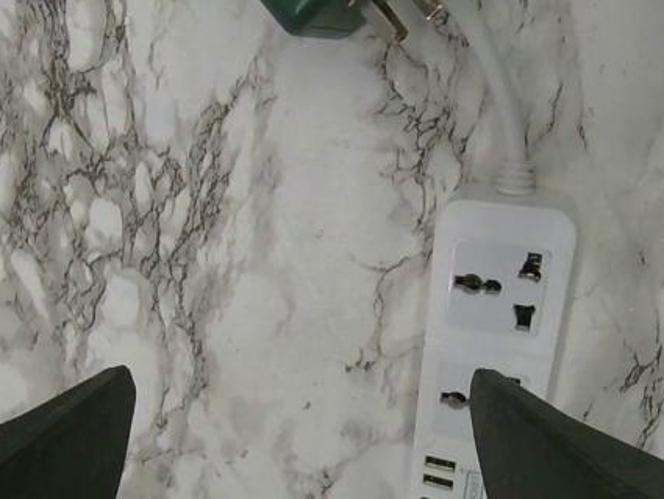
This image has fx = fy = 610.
**Question:** Which vertical edge of the frame is the closest one to the white power strip at (502, 263), right or left? Return JSON.
**Answer:** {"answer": "right"}

**Question:** Sideways bump of the white power strip at (502, 263) with the gripper: leading edge is left or right, camera view? Return JSON.
**Answer:** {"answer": "right"}

